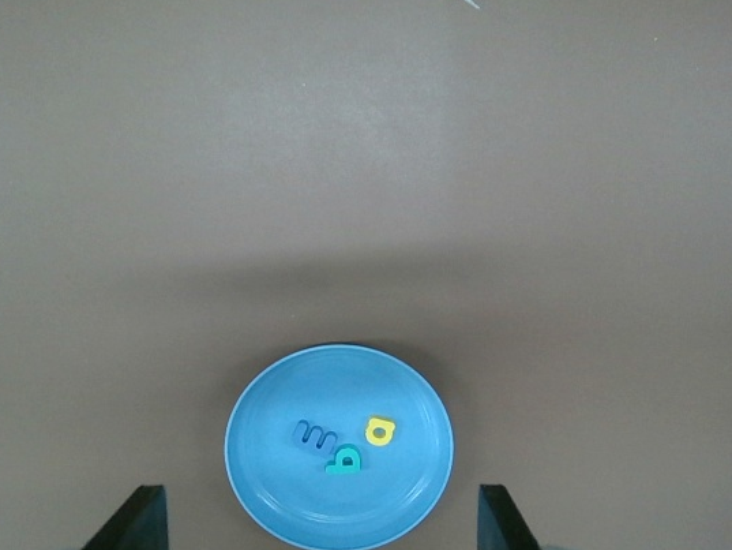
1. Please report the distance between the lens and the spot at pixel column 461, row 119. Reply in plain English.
The camera is 43.5 centimeters from the spot at pixel column 461, row 119.
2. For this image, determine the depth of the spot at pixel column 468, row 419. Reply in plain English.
It's 47.8 centimeters away.
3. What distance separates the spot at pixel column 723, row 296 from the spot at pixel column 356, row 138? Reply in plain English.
Straight line: 35.2 centimeters.
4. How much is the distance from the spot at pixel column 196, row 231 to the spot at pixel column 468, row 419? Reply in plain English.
Straight line: 29.1 centimeters.
